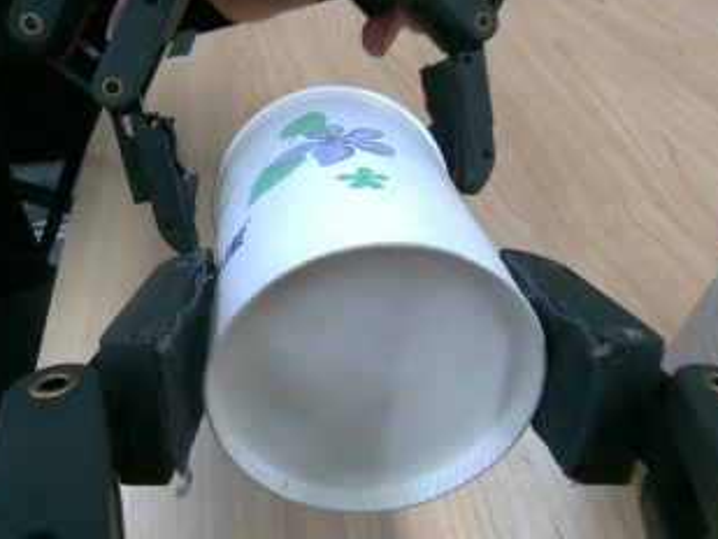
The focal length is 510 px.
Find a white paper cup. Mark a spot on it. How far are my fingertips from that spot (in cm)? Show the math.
Where the fingertips would meet: at (354, 298), depth ≈ 11.2 cm
White paper cup: at (375, 370), depth ≈ 7.6 cm
Forward = object depth − fingertip depth = 7.6 − 11.2 = -3.6 cm
Right of the fingertips ≈ 0.0 cm
Down from the fingertips ≈ 0.8 cm
Total distance = √(forward² + right² + down²) = √((-3.6)² + 0.0² + 0.8²) = 3.7 cm
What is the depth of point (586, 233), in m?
0.244
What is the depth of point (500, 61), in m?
0.352
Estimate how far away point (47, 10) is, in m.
0.123
